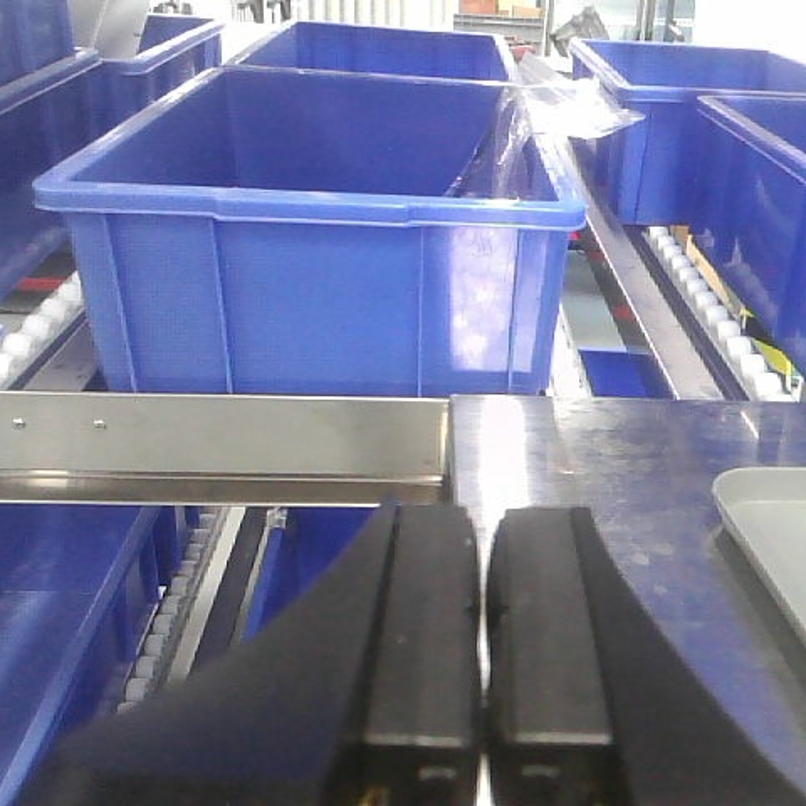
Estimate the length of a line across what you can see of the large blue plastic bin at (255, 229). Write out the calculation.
Actual span ≈ 32.0 cm
Edge pixels: (70, 226), (567, 236)
Span in the image = √((567 − 70)² + (236 − 226)²) = 497 px
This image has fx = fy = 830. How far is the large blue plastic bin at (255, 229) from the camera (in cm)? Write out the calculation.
Distance from the camera = focal length × actual span ÷ span in the image = 830 × 32.0 ÷ 497 = 53.4 cm
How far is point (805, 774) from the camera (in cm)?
29.2
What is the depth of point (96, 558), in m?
1.228
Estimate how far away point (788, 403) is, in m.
0.589
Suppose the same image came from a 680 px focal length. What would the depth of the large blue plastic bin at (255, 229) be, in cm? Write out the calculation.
Distance from the camera = focal length × actual span ÷ span in the image = 680 × 32.0 ÷ 497 = 43.8 cm
